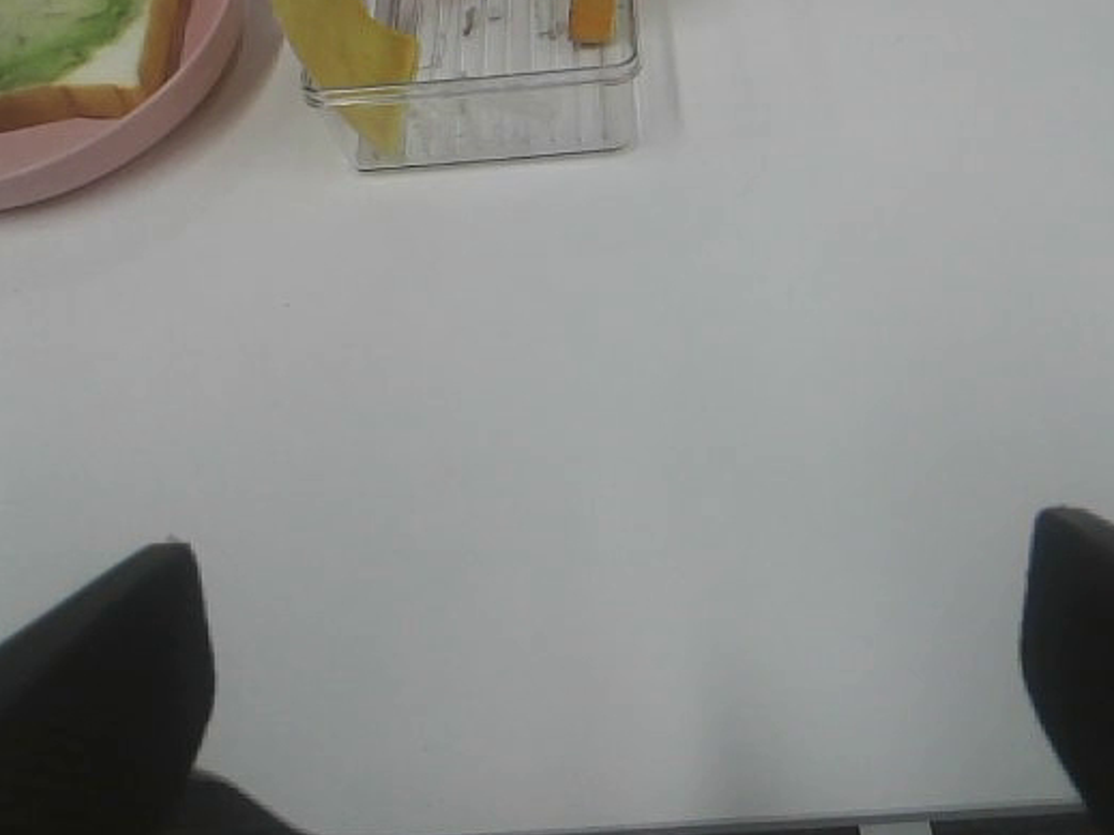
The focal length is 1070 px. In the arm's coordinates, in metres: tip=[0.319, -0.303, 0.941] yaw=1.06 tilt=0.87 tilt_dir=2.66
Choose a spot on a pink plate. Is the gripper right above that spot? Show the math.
Pink plate: at (9, 168)
Spot straight below the gripper: (601, 789)
Error right in the image ≈ -0.250 m
Error up in the image ≈ 0.251 m
Image right, in the arm's axes = (cos(yaw), sin(yaw)) = (cos(1.06), sin(1.06)) = (0.489, 0.872)
Image up, in the arm's axes = (-sin(yaw), cos(yaw)) = (-0.872, 0.489)
Move = error right · image right + error up · image up = -0.250 · (0.489, 0.872) + 0.251 · (-0.872, 0.489) = (-0.341, -0.095) m
New position = tip + move = (0.319, -0.303) + (-0.341, -0.095) = (-0.022, -0.398) m
Length of the move = √((-0.341)² + (-0.095)²) = 0.354 m
Lined up (within 0.02 m)? 0.354 ≥ 0.02, so no
